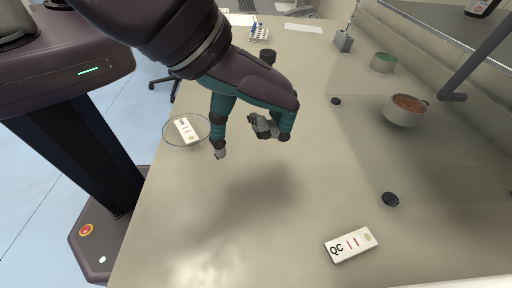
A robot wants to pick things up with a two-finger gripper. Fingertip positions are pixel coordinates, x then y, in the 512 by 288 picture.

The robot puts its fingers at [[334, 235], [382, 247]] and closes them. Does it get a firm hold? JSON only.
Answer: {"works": false, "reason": "finger_hits_object"}

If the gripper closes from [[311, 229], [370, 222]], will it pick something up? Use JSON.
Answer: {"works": false, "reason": "slips"}

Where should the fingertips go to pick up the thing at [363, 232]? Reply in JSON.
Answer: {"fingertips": [[317, 248], [379, 240]]}

